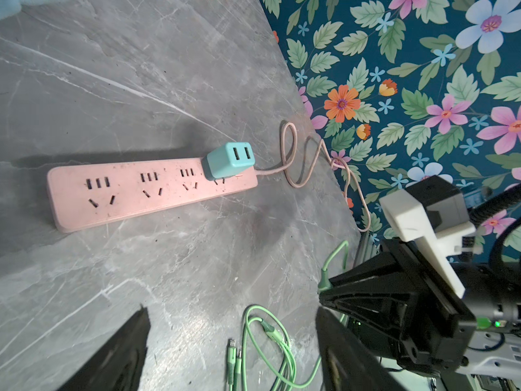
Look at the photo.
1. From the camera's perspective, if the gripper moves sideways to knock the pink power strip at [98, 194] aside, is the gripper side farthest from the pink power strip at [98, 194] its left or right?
right
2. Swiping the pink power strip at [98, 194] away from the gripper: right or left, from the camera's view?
left
